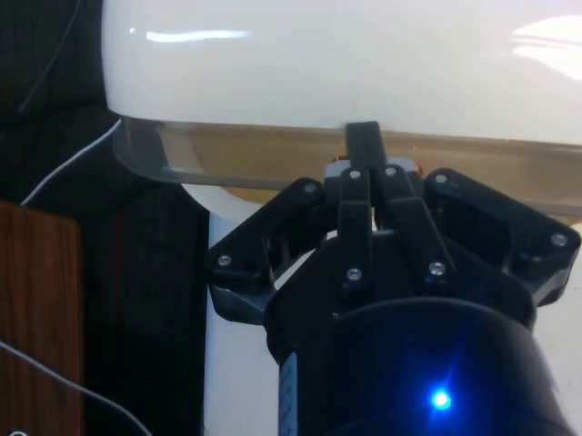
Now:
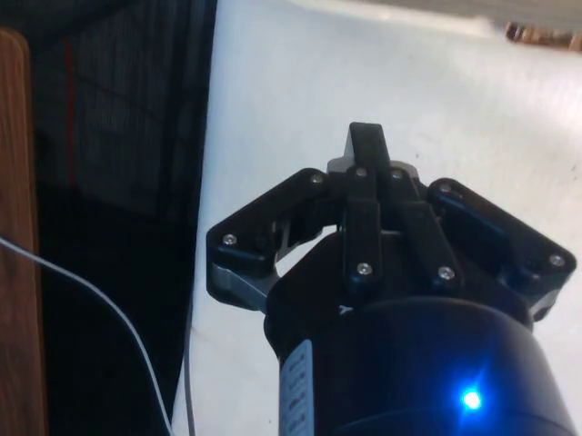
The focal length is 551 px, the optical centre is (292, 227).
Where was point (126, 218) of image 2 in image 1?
[165, 349]
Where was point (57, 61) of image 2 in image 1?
[108, 217]
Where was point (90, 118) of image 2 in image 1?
[134, 262]
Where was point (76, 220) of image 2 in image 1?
[121, 353]
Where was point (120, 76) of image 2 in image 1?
[159, 226]
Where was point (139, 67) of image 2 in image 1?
[175, 218]
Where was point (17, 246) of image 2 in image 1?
[66, 379]
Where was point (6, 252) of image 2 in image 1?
[57, 384]
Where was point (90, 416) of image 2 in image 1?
out of view
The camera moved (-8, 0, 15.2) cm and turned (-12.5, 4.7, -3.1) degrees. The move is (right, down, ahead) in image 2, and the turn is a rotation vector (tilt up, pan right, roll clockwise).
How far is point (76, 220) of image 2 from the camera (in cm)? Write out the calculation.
Match in image 1: (121, 353)
Lens distortion: small
Without the rotation = (121, 353) rotated by (12.5, -4.7, 3.1) degrees = (71, 222)
Shift in x = 71 - 76 = -5 px, too small to triangulate
Estimated depth ≈ 160.3 cm
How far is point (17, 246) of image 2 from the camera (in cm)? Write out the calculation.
Match in image 1: (66, 379)
Lens distortion: small
Without the rotation = (66, 379) rotated by (12.5, -4.7, 3.1) degrees = (15, 245)
Shift in x = 15 - 17 = -2 px, too small to triangulate
Estimated depth ≈ 63.3 cm
